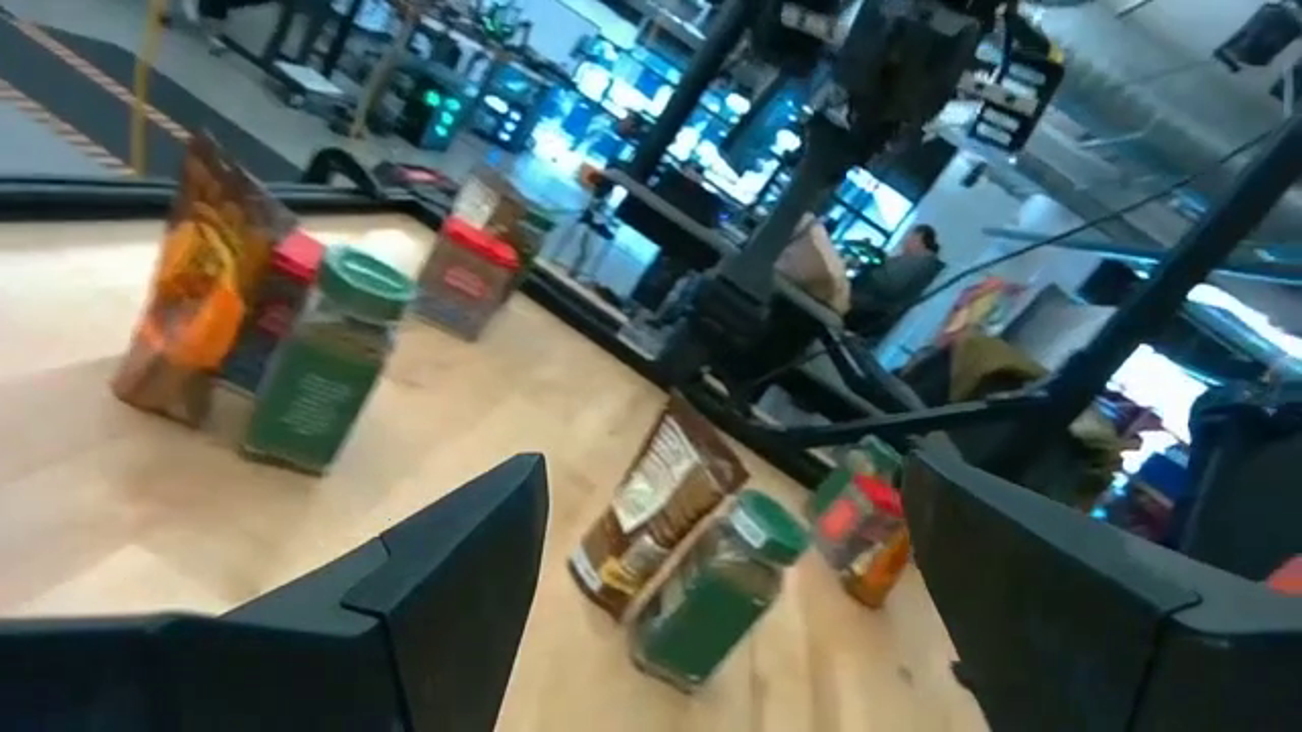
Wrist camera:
Operator: From the image, estimate how long the green-lidded jar seen at [332, 354] really is. No need to be exact.
Robot: close to 108 mm
Operator: Which of the brown sachet seen at [684, 474] and the green-lidded jar seen at [332, 354] is at the greater distance from the camera?
Robot: The brown sachet lies farther out.
